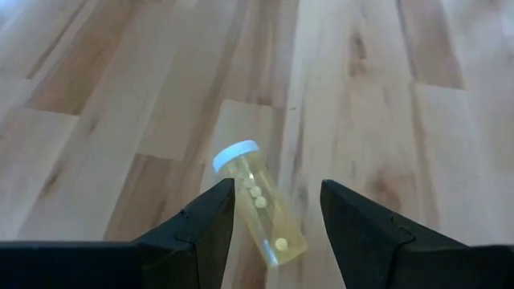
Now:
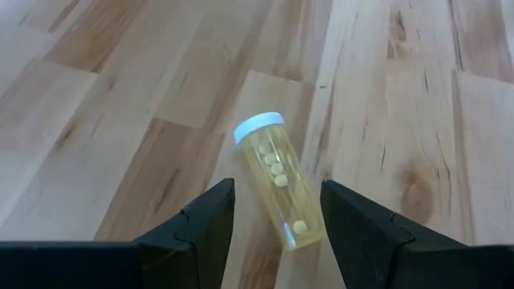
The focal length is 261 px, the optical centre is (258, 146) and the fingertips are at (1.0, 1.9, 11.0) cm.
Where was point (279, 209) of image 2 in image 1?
[262, 229]
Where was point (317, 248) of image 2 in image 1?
[300, 262]
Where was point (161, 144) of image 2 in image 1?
[146, 179]
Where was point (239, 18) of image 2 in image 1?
[211, 50]
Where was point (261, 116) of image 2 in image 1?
[237, 145]
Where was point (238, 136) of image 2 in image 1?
[218, 165]
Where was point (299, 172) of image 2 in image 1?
[277, 192]
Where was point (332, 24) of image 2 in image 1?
[298, 48]
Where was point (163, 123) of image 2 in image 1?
[146, 158]
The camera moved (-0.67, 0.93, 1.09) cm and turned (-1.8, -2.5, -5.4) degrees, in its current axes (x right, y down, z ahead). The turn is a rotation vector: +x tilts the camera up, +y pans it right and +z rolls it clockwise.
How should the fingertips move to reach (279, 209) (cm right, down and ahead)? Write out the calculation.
In image 1: (262, 229)
Lens distortion: small, but the parallax is too slight for a reliable depth
Depth by eye ~ 12.9 cm
Right of the camera = (x - centre x) * depth / focal length = (279 - 258) * 12.9 / 261 = 1.0 cm
Down from the camera = (y - centre y) * depth / focal length = (209 - 146) * 12.9 / 261 = 3.1 cm
Offset = (right, down, depth) - fingertips = (1.0, 3.1, 12.9) - (1.0, 1.9, 11.0) = (0.0, 1.2, 1.9) cm
Between the fingers? maybe
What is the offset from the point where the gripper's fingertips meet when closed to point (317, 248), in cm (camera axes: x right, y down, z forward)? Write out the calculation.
In image 1: (300, 262)
Lens distortion: small
Corrected for the turn = (300, 262) rotated by (1.8, 2.5, 5.4) degrees = (300, 257)
Parallax in x = 300 - 317 = -17 px
Pixels from centre = 300 - 258 = 42 px
Depth = (focal length * move right - pixels from centre * move ahead) / parallax = (261 * (-0.67) - 42 * 1.09) / (-17) = (-174.87 - 45.78) / (-17) = -220.65 / (-17) = 13.0 cm
Right of the camera = (x - centre x) * depth / focal length = (317 - 258) * 13.0 / 261 = 2.9 cm
Down from the camera = (y - centre y) * depth / focal length = (248 - 146) * 13.0 / 261 = 5.1 cm
Offset = (right, down, depth) - fingertips = (2.9, 5.1, 13.0) - (1.0, 1.9, 11.0) = (1.9, 3.2, 2.0) cm
Between the fingers? no
